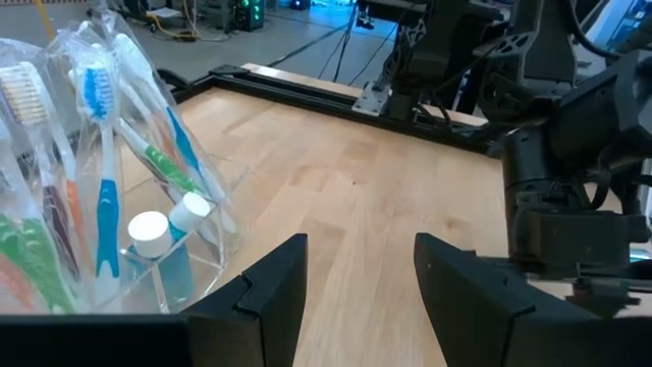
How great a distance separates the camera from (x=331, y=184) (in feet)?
1.426

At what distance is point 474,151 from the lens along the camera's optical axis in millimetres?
568

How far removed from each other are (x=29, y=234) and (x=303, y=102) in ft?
1.622

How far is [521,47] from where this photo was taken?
282mm

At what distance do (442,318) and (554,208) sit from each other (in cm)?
20.1

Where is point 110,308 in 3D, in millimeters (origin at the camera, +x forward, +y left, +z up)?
(194, 130, -72)

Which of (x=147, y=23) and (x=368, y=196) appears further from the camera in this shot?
(x=147, y=23)

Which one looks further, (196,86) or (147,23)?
(147,23)

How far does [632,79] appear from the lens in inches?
7.80

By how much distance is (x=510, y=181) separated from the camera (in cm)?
27.0

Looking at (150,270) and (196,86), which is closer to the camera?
(150,270)

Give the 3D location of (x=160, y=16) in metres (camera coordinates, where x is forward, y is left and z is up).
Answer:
(3.815, 1.963, 1.984)

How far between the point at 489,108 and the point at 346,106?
0.335m

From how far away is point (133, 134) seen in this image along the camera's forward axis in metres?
0.205

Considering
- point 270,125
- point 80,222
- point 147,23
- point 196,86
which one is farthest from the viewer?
point 147,23

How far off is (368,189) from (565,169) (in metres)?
0.228

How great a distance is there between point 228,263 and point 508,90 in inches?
11.58

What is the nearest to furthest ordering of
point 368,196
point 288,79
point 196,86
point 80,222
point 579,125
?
point 80,222
point 579,125
point 368,196
point 196,86
point 288,79

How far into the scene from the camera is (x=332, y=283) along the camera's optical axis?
0.999 feet

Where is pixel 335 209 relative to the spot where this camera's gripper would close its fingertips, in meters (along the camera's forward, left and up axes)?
(0.282, 0.002, -0.008)

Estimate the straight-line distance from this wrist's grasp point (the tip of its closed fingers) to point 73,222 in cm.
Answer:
17.2

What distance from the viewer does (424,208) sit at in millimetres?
418

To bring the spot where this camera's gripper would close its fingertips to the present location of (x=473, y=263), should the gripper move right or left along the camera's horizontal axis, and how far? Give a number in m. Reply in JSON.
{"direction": "right", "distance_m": 0.026}

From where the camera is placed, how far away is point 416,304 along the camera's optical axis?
298 mm

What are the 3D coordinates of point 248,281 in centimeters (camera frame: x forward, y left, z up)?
(7.1, 1.7, -2.0)

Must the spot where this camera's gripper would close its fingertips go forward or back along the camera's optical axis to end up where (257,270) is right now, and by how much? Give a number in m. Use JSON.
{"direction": "back", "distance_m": 0.032}

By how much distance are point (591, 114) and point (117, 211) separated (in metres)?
0.312
